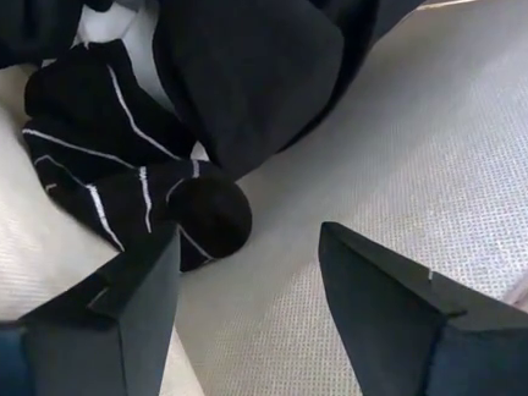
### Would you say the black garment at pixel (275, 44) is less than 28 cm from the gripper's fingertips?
yep

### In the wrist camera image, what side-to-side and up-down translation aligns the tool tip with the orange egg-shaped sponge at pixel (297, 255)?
I can't tell, because I don't see any orange egg-shaped sponge.

